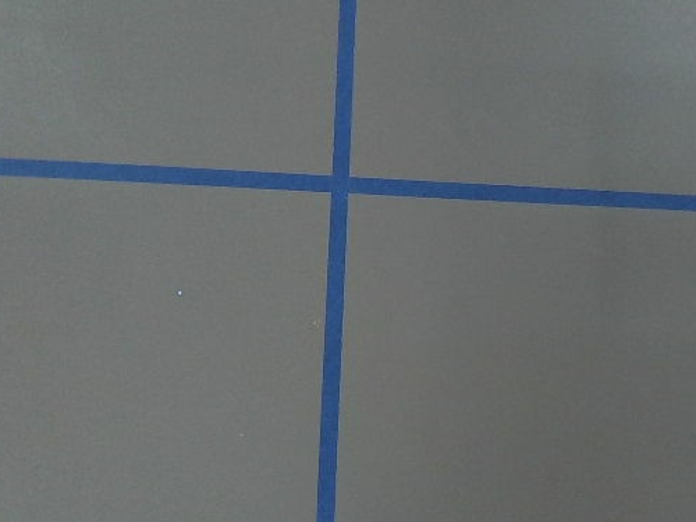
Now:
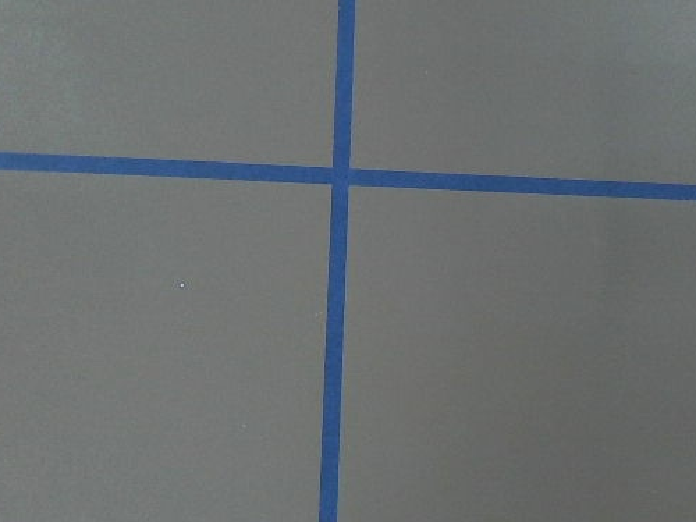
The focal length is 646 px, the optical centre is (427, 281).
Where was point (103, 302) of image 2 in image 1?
[101, 309]
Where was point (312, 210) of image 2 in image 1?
[311, 218]
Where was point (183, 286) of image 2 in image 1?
[181, 293]
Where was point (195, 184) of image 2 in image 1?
[194, 191]
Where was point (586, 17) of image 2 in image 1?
[585, 28]
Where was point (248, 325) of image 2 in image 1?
[246, 332]
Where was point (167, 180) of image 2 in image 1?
[166, 187]
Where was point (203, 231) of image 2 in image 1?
[202, 238]
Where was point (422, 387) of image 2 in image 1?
[420, 396]
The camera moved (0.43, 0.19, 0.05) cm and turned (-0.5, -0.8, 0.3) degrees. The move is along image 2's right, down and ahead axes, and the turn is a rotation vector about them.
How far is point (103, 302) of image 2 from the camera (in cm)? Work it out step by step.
Match in image 1: (101, 309)
Lens distortion: small
Without the rotation = (101, 309) rotated by (0.5, 0.8, -0.3) degrees = (112, 305)
Disparity in x = 112 - 103 = 9 px, too small to triangulate
Estimated depth: about 36.0 cm
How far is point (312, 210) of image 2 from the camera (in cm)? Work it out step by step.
Match in image 1: (311, 218)
Lens distortion: small
Without the rotation = (311, 218) rotated by (0.5, 0.8, -0.3) degrees = (320, 213)
Disparity in x = 320 - 312 = 8 px, too small to triangulate
Estimated depth: about 37.3 cm
